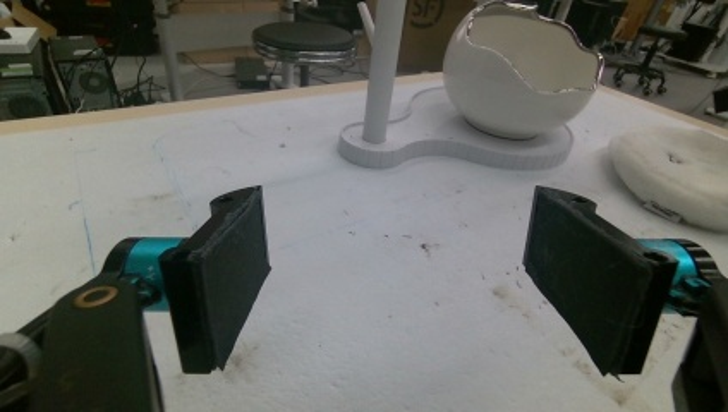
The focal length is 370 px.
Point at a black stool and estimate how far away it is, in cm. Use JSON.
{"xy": [301, 43], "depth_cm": 104.6}
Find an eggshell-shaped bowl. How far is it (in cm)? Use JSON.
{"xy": [507, 103], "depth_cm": 31.1}
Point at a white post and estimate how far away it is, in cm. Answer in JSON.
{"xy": [375, 107], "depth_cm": 30.0}
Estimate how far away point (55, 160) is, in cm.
26.8
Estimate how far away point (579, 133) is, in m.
0.423
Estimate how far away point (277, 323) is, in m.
0.180
